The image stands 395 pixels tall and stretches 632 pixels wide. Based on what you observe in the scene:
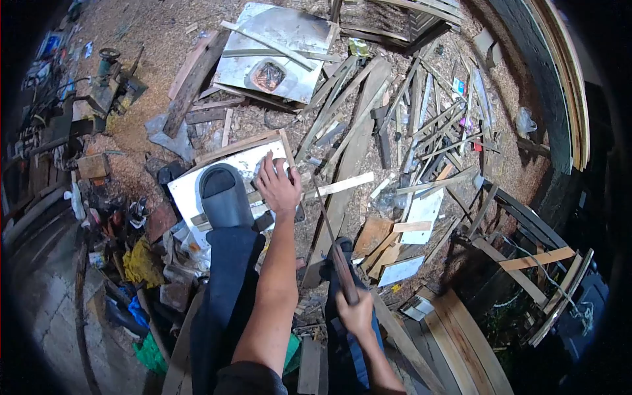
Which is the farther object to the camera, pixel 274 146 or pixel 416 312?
pixel 416 312

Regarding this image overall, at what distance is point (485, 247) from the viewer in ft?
2.665

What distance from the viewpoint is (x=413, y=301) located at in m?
1.246

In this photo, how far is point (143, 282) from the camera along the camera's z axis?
0.754 m

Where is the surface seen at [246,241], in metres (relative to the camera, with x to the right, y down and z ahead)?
(-0.131, 0.089, 0.393)

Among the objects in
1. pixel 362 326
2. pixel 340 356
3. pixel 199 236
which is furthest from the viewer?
pixel 199 236

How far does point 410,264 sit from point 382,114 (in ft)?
3.011

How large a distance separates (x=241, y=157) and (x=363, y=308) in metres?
0.435

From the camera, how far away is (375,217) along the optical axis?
979 millimetres

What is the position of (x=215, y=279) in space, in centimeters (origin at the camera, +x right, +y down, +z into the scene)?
(-15.7, 13.4, 28.7)

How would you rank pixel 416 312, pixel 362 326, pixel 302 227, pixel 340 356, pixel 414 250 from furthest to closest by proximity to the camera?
pixel 416 312 → pixel 414 250 → pixel 302 227 → pixel 340 356 → pixel 362 326

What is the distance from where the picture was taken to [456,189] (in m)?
0.950

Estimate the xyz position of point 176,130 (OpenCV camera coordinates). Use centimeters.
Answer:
(-56.6, -28.3, 68.0)

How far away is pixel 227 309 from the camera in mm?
249

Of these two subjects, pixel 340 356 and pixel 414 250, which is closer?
pixel 340 356

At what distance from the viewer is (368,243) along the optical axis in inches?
40.62

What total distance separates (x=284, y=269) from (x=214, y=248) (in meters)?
0.138

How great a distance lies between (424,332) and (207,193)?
1802mm

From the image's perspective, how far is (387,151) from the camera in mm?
837

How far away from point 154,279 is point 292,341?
1028mm

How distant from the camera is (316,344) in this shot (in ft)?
4.075

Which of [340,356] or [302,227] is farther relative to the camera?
[302,227]

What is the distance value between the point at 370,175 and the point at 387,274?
0.801 meters
